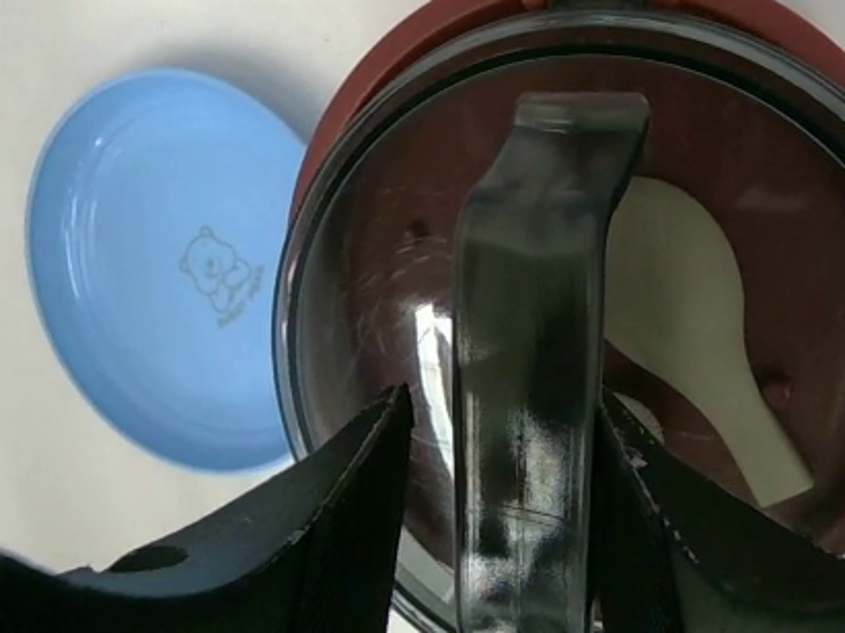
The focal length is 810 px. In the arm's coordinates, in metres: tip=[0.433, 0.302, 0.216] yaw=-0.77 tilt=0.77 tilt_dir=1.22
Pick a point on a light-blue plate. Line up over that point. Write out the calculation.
Light-blue plate: pixel (167, 175)
Going straight down, the gripper lands at: (669, 254)
Error right in the image ≈ -0.248 m
Error up in the image ≈ 0.026 m
Image right, in the arm's axes = (cos(yaw), sin(yaw)) = (cos(-0.77), sin(-0.77)) = (0.718, -0.696)
Image up, in the arm's axes = (-sin(yaw), cos(yaw)) = (0.696, 0.718)
Move = error right · image right + error up · image up = -0.248 · (0.718, -0.696) + 0.026 · (0.696, 0.718) = (-0.160, 0.191) m
New position = tip + move = (0.433, 0.302) + (-0.160, 0.191) = (0.273, 0.493) m
Length of the move = √((-0.160)² + 0.191²) = 0.249 m
Lined up before the move (within 0.02 m)? 0.249 ≥ 0.02, so no
